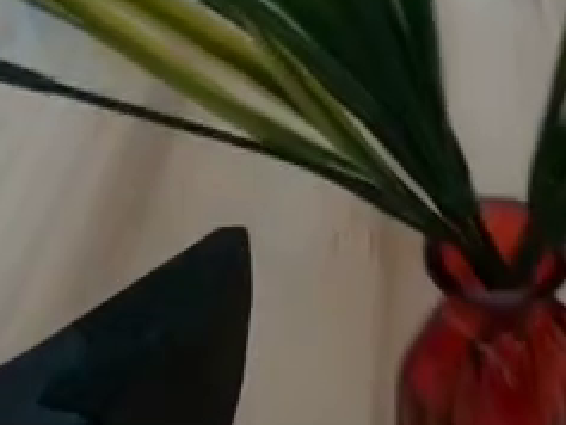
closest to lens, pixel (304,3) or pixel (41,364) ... pixel (41,364)
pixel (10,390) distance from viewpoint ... 6.6 cm
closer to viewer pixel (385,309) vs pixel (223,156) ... pixel (385,309)
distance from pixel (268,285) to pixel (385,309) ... 5.2 cm
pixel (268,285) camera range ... 33.6 cm
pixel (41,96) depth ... 46.4 cm
